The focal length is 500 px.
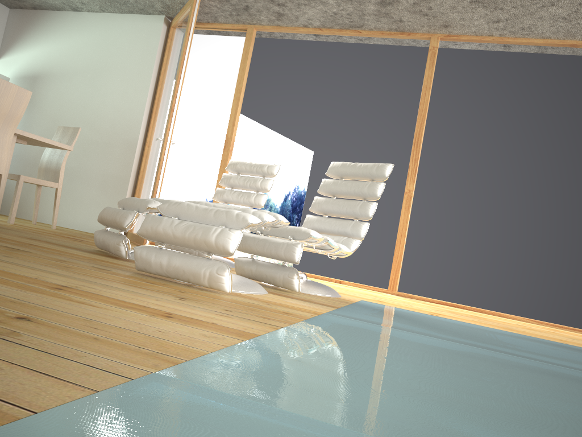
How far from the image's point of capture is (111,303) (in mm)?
1570

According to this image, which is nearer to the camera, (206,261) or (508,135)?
(206,261)

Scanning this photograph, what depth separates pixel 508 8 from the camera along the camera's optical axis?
4.04 meters

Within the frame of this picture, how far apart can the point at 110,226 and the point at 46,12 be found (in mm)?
4002

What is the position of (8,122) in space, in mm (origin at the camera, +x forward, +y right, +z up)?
(3574, -2002, 576)

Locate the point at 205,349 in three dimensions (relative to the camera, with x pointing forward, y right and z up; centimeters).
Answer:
(121, -21, -35)

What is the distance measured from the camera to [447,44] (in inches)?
184

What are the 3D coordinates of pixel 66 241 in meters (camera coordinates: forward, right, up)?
(3.64, -1.62, -0.28)

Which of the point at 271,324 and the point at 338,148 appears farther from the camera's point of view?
the point at 338,148

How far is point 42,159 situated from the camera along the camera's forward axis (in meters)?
4.99

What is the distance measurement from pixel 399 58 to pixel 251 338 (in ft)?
13.0

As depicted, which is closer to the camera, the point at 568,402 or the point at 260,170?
the point at 568,402

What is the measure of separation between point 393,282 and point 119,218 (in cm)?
253

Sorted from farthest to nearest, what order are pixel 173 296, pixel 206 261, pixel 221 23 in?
pixel 221 23
pixel 206 261
pixel 173 296

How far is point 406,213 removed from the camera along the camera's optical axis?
4.58 meters

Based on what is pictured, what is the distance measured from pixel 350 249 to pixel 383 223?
1.43 meters

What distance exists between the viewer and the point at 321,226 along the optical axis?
141 inches

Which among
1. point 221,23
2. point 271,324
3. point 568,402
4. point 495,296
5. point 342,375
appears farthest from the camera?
point 221,23

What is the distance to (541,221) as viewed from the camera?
4266 millimetres

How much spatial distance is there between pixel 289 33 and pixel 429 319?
3395 mm

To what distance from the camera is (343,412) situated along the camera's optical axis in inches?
36.4

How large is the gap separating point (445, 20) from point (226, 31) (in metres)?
2.39

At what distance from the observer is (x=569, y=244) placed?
418 centimetres
